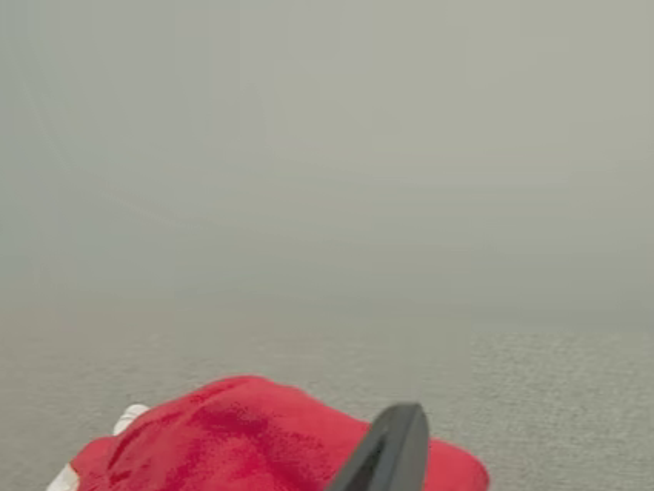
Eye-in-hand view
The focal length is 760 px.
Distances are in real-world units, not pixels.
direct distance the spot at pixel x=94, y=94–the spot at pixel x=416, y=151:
14.3 inches.
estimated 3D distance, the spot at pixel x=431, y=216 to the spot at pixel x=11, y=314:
14.3 inches.
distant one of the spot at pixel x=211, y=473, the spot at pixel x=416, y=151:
The spot at pixel x=416, y=151.
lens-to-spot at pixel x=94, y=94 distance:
36.8 inches.
